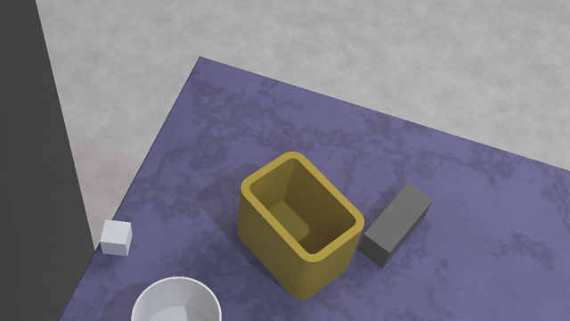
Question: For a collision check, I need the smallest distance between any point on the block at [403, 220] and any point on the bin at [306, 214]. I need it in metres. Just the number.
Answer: 0.013

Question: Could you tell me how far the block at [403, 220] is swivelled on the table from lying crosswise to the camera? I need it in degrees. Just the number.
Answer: 51

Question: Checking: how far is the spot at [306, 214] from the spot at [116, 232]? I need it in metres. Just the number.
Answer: 0.197

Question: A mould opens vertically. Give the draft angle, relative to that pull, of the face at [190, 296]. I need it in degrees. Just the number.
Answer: 2

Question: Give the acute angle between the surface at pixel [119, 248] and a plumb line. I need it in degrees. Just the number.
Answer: 1

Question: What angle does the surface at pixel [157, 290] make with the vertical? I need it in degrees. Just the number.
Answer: 1

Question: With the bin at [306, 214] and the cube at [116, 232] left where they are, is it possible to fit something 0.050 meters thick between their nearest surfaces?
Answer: Yes

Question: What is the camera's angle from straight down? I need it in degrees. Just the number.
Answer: 35

